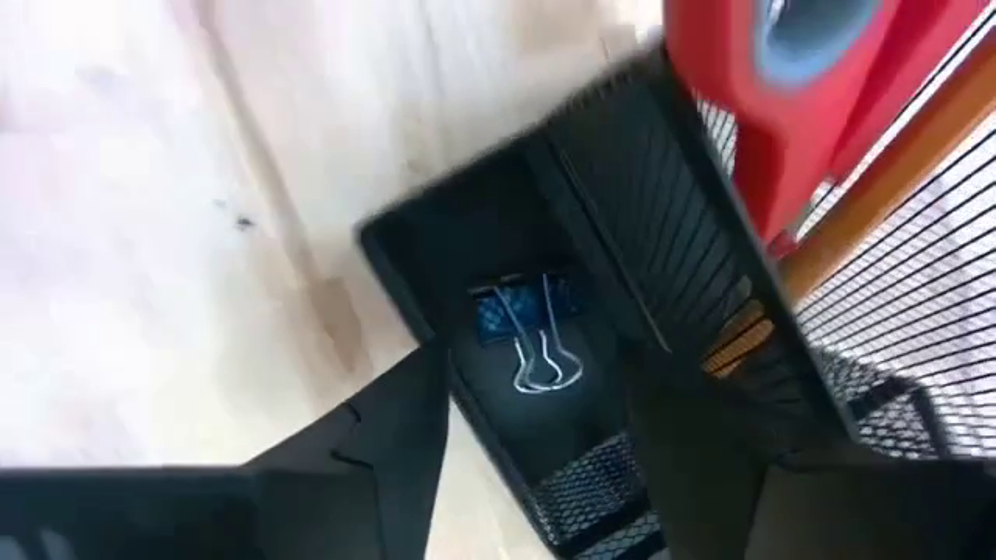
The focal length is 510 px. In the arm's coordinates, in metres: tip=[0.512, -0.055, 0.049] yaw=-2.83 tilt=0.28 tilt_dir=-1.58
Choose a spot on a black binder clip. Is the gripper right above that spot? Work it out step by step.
Black binder clip: pixel (537, 336)
Going straight down, the gripper lands at: (513, 319)
Gap right in the image ≈ 0.009 m
Gap up in the image ≈ -0.006 m
Image right, in the arm's axes = (cos(yaw), sin(yaw)) = (cos(-2.83), sin(-2.83)) = (-0.952, -0.307)
Image up, in the arm's axes = (-sin(yaw), cos(yaw)) = (0.307, -0.952)
Move = gap right · image right + gap up · image up = 0.009 · (-0.952, -0.307) + (-0.006) · (0.307, -0.952) = (-0.010, 0.003) m
New position = tip + move = (0.512, -0.055) + (-0.010, 0.003) = (0.502, -0.052) m
Distance to move = √((-0.010)² + 0.003²) = 0.010 m
Lined up (within 0.02 m)? 0.010 < 0.02, so yes
